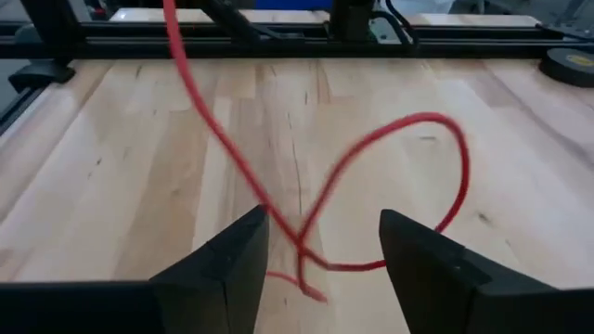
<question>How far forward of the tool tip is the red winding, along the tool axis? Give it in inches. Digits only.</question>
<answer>3.3</answer>
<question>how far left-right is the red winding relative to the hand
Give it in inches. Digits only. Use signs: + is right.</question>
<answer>-0.5</answer>
